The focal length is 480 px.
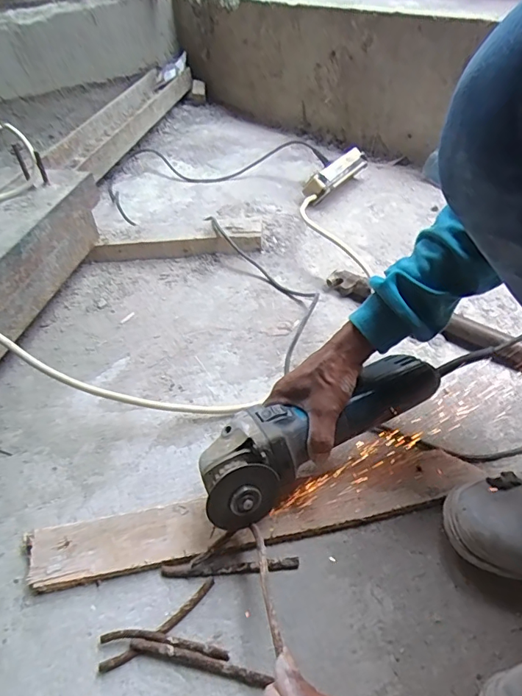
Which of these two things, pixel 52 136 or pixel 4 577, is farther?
pixel 52 136

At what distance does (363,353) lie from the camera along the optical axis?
1.519 feet

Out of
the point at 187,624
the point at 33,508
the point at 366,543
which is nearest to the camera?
the point at 187,624

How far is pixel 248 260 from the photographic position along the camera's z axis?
0.839 metres

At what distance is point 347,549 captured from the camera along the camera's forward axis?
47.0cm

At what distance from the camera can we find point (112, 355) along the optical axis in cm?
69.4

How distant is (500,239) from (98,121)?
118.2cm

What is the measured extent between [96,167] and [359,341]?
826 mm

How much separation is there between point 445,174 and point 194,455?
41.0cm

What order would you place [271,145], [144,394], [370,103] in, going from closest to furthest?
[144,394], [370,103], [271,145]

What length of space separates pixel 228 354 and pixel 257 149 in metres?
0.720

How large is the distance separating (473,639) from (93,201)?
0.803m

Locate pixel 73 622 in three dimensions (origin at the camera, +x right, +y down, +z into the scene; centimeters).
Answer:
(-17.1, 25.0, 44.0)

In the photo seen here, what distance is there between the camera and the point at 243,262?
844 millimetres

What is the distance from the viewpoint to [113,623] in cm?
43.7

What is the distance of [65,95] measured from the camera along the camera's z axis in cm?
133.7

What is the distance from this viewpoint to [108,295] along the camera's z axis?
0.799m

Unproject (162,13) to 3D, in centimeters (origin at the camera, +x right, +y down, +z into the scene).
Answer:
(-28.9, -97.8, 141.0)

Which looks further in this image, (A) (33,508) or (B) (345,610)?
(A) (33,508)

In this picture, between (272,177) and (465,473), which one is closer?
(465,473)

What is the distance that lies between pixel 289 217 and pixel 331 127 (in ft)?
1.290

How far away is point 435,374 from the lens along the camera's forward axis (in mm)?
515

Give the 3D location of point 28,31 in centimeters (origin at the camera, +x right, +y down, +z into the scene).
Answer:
(-57.7, -78.5, 119.5)
